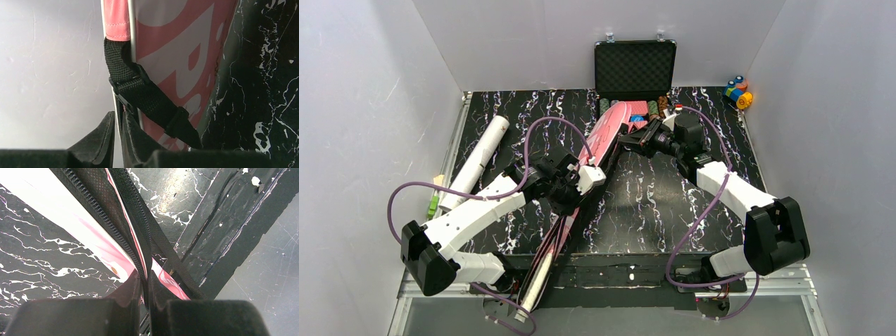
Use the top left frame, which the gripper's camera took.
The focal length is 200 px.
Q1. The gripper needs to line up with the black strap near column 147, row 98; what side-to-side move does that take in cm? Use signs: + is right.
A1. +2.0

